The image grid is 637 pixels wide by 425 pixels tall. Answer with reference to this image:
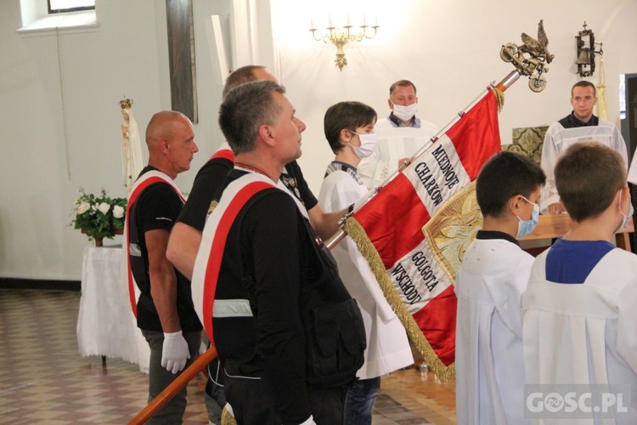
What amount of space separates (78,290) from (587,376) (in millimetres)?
10472

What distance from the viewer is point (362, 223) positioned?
3537mm

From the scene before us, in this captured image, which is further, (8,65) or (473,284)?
(8,65)

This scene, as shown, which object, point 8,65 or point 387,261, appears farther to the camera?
point 8,65

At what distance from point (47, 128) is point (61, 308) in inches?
114

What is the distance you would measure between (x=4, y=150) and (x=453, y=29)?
6754mm

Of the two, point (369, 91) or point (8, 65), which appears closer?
point (369, 91)

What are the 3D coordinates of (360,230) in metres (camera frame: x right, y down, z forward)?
(0.18, 0.08, 3.53)

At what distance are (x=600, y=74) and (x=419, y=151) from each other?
6589 mm

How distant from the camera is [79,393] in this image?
6.31 meters

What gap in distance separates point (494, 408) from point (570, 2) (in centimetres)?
780

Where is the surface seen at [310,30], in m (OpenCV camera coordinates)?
(-0.10, -2.17, 9.94)

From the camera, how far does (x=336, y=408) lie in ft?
7.91

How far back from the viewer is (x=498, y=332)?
110 inches

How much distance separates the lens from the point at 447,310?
142 inches

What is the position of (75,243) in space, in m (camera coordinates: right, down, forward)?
(-3.47, 0.44, 11.91)

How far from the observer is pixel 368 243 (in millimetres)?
3551

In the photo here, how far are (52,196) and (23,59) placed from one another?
203 cm

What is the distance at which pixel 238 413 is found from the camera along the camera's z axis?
240 centimetres

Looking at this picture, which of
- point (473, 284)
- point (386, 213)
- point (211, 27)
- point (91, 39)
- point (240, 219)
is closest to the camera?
point (240, 219)

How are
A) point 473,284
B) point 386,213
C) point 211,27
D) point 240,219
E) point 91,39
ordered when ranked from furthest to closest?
point 91,39 → point 211,27 → point 386,213 → point 473,284 → point 240,219

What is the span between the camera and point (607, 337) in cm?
226

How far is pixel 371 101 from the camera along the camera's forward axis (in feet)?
32.9
